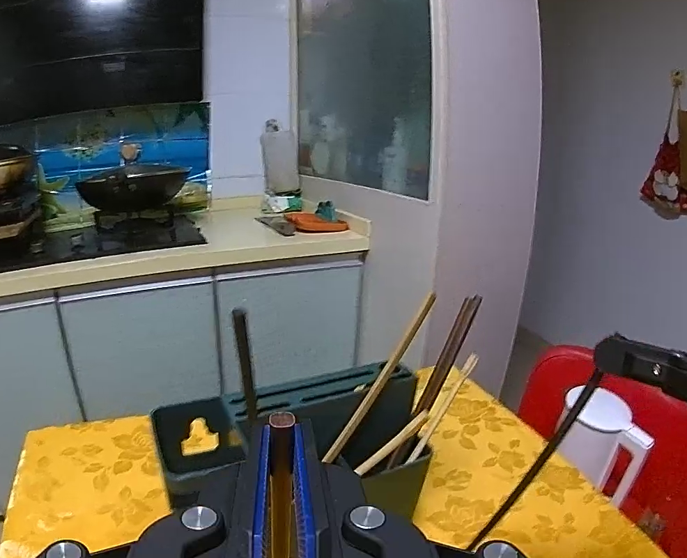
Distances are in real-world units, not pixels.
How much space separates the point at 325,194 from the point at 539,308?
5.189 feet

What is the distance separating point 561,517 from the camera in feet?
1.24

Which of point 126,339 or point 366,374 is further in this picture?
point 126,339

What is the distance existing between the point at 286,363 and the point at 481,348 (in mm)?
504

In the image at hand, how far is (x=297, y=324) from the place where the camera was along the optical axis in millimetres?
1078

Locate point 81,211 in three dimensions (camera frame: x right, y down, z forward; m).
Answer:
(-0.852, -0.249, 1.222)

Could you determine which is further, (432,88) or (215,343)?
(215,343)

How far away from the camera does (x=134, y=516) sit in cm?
34.3

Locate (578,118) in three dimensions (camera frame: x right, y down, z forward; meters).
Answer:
(1.231, -0.845, 1.870)

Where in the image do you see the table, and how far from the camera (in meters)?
(81, 482), 0.370 meters

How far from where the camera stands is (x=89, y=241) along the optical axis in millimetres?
970

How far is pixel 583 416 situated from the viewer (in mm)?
606

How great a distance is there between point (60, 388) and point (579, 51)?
2.57 metres

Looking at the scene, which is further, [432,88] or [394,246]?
[394,246]

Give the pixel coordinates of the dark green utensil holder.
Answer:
[200,475]

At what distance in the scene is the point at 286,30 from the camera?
136.8 cm

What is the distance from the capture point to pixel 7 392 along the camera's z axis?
759mm

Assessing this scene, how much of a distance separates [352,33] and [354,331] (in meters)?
0.82

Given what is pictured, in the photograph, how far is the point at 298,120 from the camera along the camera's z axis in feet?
4.75
